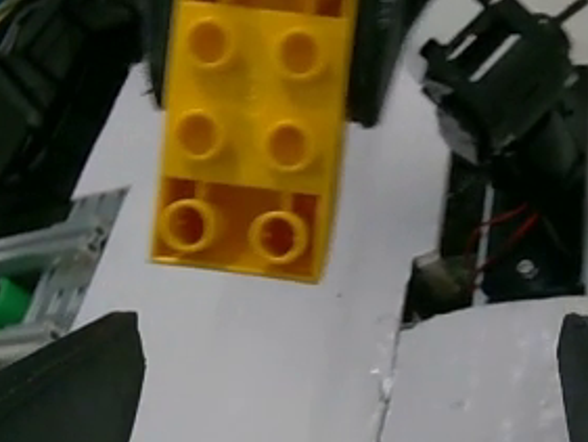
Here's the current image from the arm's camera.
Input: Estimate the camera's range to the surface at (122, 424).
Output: 0.143 m
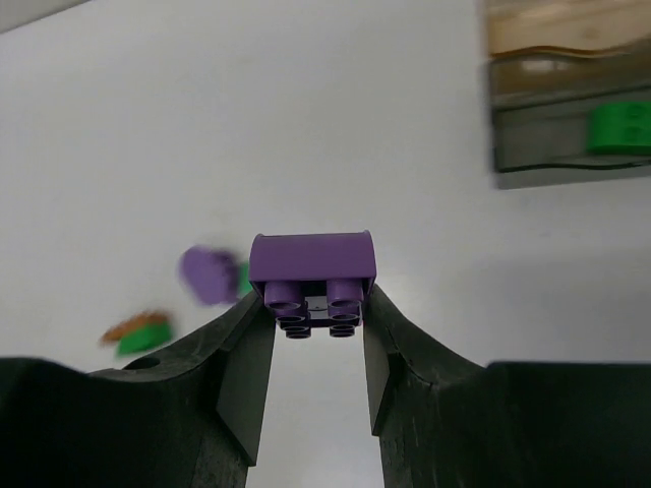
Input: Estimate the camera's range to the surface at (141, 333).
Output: 0.404 m
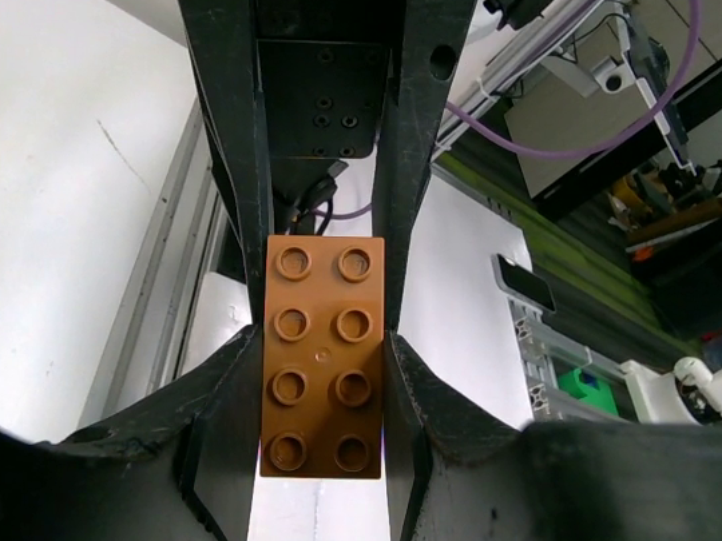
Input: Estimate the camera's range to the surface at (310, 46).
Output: 0.162 m
